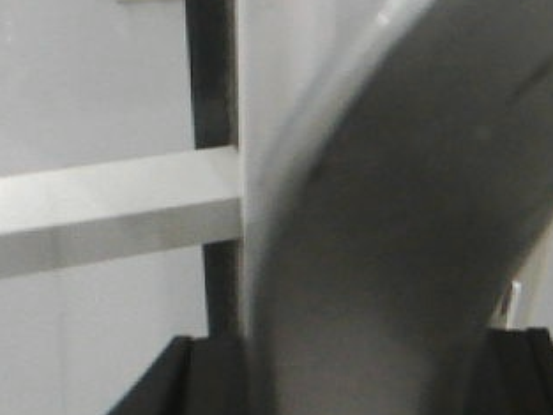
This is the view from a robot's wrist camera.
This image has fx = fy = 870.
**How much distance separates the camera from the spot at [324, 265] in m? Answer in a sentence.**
The depth is 0.078 m.

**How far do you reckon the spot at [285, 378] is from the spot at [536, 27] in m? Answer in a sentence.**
I get 0.042 m.

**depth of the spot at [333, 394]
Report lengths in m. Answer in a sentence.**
I'd say 0.087 m.

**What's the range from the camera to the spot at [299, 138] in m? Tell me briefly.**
Estimated at 0.071 m.

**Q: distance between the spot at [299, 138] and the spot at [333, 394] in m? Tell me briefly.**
roughly 0.029 m

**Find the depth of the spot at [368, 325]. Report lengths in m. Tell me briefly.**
0.082 m.

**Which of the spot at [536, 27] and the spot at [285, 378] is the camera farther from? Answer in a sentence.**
That's the spot at [285, 378].

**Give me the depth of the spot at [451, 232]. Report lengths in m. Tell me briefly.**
0.076 m, roughly.

